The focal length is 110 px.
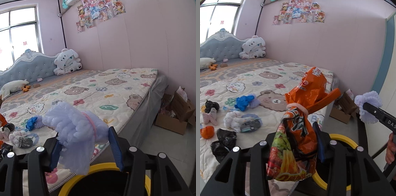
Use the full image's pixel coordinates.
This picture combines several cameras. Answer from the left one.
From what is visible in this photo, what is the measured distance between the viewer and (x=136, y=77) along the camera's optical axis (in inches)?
45.82

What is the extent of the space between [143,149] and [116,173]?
0.763 m

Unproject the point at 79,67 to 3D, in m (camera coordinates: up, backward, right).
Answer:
(0.709, -2.301, -0.410)

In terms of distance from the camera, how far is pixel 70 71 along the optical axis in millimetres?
2217

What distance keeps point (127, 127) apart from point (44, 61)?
7.664 feet

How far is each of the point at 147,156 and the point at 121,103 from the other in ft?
1.792

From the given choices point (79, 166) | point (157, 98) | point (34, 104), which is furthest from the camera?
point (157, 98)

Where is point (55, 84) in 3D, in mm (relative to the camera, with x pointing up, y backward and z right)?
(197, -1436, -624)

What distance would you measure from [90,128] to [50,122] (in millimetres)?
45

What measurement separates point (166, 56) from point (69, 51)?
192.2 cm

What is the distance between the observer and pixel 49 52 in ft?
7.403

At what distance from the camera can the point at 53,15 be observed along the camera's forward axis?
1.977 m

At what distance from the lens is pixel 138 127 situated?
510mm

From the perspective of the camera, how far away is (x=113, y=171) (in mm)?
278

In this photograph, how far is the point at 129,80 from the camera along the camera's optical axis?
1.062 metres

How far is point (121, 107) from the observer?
1.857ft

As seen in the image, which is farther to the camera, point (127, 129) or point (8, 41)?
point (8, 41)

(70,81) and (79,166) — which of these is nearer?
(79,166)

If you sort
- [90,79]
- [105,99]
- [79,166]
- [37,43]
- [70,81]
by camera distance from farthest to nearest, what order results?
[37,43] > [70,81] > [90,79] > [105,99] > [79,166]

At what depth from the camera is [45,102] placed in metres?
0.781

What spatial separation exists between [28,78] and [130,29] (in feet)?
7.094

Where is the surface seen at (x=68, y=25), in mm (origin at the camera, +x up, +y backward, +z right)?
(1865, -2138, -699)
